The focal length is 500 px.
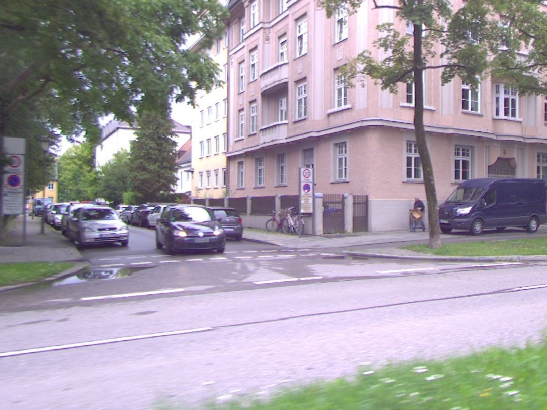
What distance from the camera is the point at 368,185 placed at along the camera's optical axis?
919 inches

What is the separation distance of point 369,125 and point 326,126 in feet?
10.3

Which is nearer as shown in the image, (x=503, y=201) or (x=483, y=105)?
(x=503, y=201)

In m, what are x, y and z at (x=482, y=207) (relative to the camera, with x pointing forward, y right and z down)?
(21.10, 9.15, 0.10)

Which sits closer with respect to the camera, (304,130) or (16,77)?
(16,77)

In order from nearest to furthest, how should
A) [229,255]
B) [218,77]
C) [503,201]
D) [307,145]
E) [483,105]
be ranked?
[229,255], [218,77], [503,201], [483,105], [307,145]

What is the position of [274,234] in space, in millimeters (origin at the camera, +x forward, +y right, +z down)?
(21537, 77, 1222)

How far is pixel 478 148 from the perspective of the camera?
26.3 m

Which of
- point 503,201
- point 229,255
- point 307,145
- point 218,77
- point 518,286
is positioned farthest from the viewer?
point 307,145

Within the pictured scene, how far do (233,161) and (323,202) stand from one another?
18025 millimetres

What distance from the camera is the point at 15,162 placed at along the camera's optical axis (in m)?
17.0

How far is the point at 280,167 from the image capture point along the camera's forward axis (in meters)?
32.5

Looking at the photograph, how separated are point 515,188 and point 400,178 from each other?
5.28m

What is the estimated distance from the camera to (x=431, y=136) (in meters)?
24.8

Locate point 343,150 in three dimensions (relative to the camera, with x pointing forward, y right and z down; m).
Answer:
(24.87, 3.58, -2.63)

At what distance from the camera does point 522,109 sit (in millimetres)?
27880

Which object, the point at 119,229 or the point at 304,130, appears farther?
the point at 304,130

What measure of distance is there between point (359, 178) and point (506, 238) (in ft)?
24.8

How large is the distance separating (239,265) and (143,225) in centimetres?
2090

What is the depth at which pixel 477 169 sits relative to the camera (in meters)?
26.4

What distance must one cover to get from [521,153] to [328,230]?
14060 millimetres

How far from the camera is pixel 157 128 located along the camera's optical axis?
52139mm

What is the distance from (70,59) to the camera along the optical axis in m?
12.2
